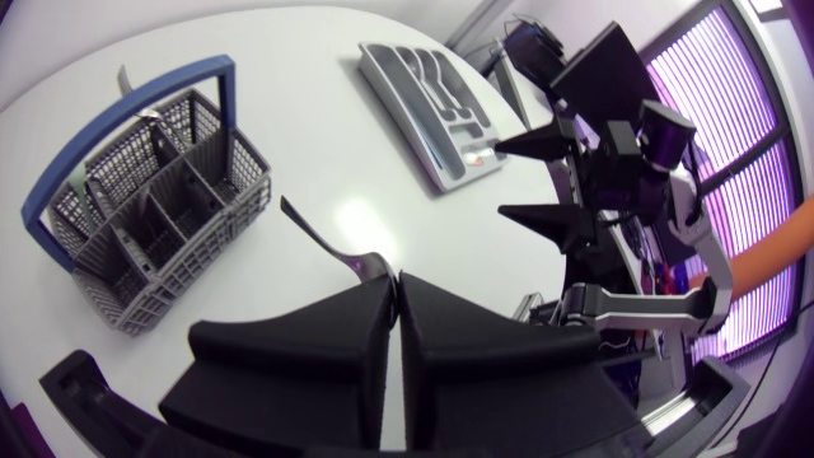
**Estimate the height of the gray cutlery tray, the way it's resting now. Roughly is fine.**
I'd say 0.06 m.

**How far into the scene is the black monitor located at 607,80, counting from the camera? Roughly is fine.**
The depth is 0.92 m.

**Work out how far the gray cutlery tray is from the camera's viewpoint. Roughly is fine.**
The camera is 0.60 m from the gray cutlery tray.

